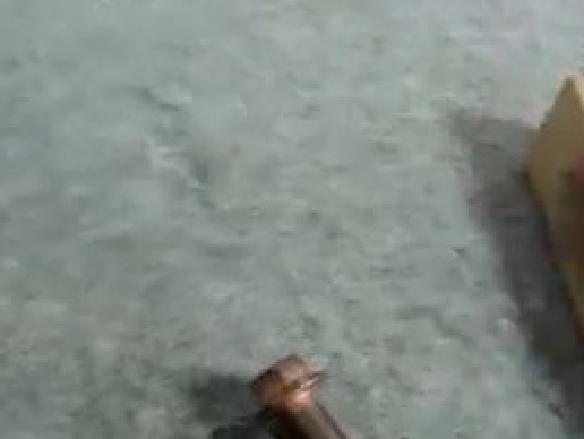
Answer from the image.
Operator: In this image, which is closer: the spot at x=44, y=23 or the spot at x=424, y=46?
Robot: Comparing the spot at x=44, y=23 with the spot at x=424, y=46, the nearer to the camera is the spot at x=44, y=23.
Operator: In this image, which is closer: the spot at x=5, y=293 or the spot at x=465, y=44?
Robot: Comparing the spot at x=5, y=293 with the spot at x=465, y=44, the nearer to the camera is the spot at x=5, y=293.
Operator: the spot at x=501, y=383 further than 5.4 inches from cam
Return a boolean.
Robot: True
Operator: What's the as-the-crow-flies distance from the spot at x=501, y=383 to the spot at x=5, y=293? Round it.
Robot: The spot at x=501, y=383 and the spot at x=5, y=293 are 5 inches apart.
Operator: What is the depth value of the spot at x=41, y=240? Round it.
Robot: Along the camera's viewing axis, the spot at x=41, y=240 is 10 inches out.
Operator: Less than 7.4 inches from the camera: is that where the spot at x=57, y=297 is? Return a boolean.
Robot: False
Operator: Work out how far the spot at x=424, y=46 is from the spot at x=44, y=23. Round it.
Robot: The real-world distance between the spot at x=424, y=46 and the spot at x=44, y=23 is approximately 5 inches.
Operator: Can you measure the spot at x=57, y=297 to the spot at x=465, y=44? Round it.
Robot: A string stretched from the spot at x=57, y=297 to the spot at x=465, y=44 would measure 8 inches.
